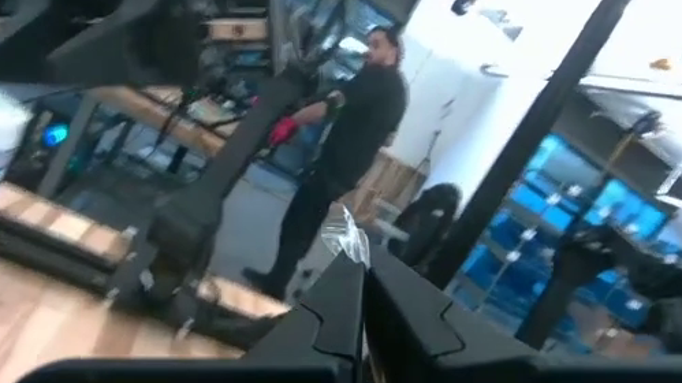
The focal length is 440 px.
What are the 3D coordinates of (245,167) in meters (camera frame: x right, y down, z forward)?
(-0.134, -0.034, 0.615)

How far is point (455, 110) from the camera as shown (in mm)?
4505

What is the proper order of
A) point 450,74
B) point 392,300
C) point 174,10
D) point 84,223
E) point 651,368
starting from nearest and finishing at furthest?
1. point 651,368
2. point 392,300
3. point 174,10
4. point 84,223
5. point 450,74

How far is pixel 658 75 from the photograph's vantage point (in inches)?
114.20

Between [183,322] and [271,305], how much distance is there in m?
0.230

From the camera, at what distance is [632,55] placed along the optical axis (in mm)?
2970

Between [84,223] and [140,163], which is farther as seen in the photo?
[140,163]

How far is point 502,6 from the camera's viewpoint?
4.318 meters

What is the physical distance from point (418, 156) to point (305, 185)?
7.852 feet

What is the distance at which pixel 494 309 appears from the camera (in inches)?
192.52

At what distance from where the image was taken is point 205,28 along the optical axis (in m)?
0.233

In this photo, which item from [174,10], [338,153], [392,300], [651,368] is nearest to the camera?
[651,368]

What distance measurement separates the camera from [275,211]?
167.13 inches

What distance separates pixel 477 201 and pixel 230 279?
7.194 ft

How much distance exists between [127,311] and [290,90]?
0.371 metres

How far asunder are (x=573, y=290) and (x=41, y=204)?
90.2 centimetres

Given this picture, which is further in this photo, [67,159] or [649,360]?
[67,159]

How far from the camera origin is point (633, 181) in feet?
15.589

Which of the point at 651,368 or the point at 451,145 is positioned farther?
the point at 451,145

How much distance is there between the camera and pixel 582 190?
15.781 ft

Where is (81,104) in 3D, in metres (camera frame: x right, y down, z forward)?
(-1.029, -0.344, 1.695)

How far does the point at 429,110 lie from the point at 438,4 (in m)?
1.064

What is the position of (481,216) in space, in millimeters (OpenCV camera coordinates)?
(210, 37, 671)
